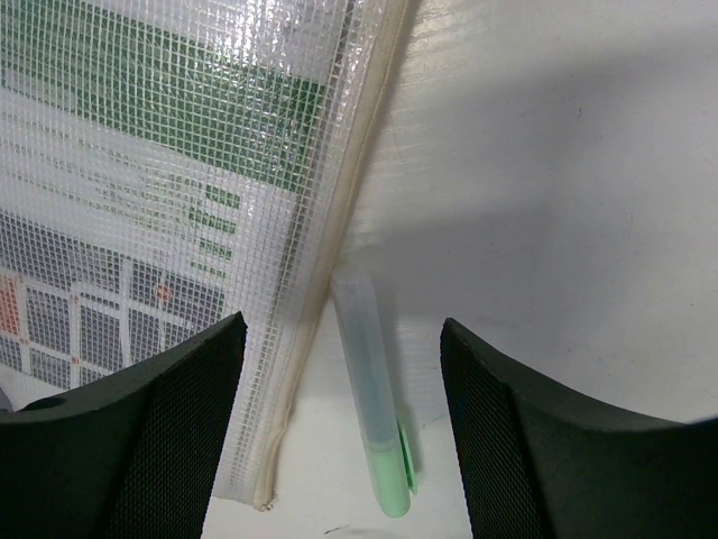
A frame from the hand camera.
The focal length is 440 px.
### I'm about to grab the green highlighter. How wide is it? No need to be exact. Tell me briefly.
Looks like 16 mm.

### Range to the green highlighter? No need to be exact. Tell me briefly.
163 mm.

